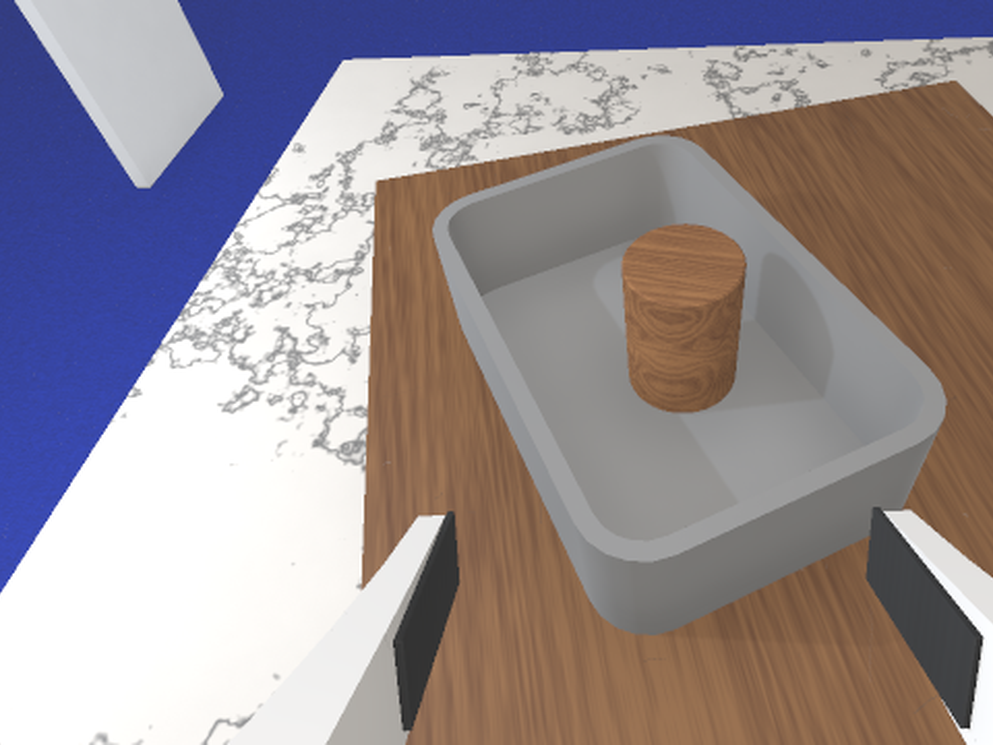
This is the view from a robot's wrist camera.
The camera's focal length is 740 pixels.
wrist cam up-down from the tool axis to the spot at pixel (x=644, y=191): Up by 4.4 centimetres.
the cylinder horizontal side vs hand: Right.
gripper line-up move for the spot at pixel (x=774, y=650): Right by 6.1 centimetres, down by 12.6 centimetres.
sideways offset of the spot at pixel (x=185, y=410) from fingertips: Left by 24.0 centimetres.
